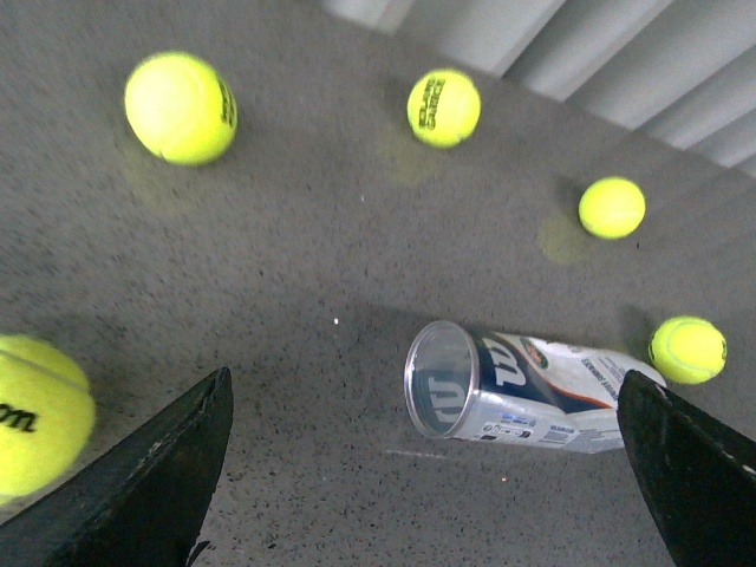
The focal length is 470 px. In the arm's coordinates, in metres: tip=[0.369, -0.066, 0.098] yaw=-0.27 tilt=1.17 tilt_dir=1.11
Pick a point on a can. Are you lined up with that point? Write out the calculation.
Can: at (520, 384)
Where the gripper would land if lowered vertically: (226, 520)
Gap right in the picture ≈ 0.154 m
Gap up in the picture ≈ 0.081 m
Picture right, in the arm's axes = (cos(yaw), sin(yaw)) = (cos(-0.27), sin(-0.27)) = (0.964, -0.267)
Picture up, in the arm's axes = (-sin(yaw), cos(yaw)) = (0.267, 0.964)
Move = gap right * picture right + gap up * picture up = 0.154 * (0.964, -0.267) + 0.081 * (0.267, 0.964) = (0.170, 0.037) m
Goal = tip + move = (0.369, -0.066) + (0.170, 0.037) = (0.539, -0.029) m
Distance to move = sqrt(0.170^2 + 0.037^2) = 0.174 m
Lined up (within 0.02 m)? 0.174 >= 0.02, so no
